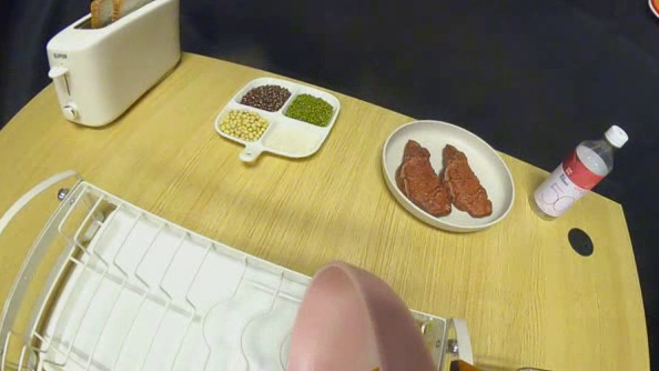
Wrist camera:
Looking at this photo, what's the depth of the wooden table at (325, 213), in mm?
The depth is 418 millimeters.
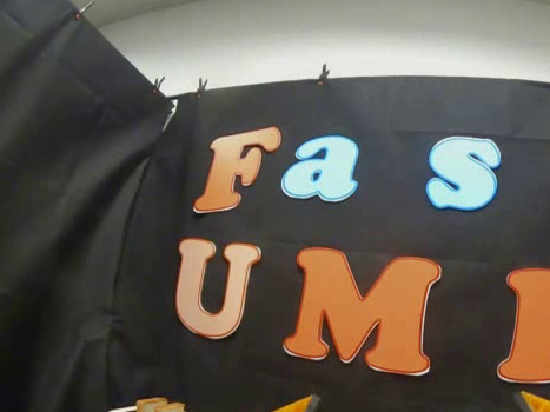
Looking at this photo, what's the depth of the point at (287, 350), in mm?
The depth is 843 millimeters.
